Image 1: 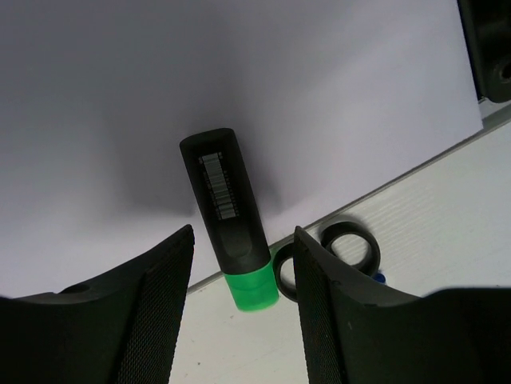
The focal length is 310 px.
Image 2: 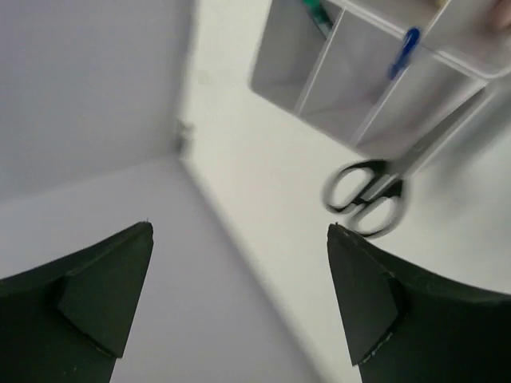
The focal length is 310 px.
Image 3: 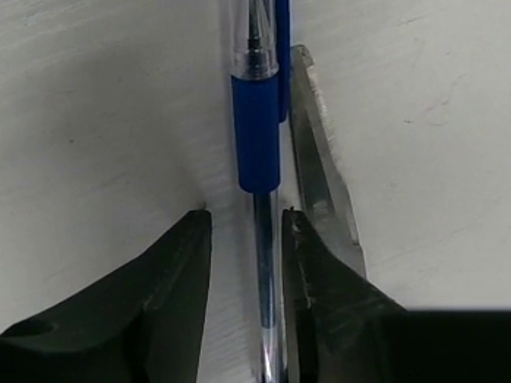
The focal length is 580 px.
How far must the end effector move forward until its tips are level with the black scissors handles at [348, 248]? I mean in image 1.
about 0.4 inches

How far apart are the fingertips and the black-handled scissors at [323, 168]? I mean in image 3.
about 1.0 inches

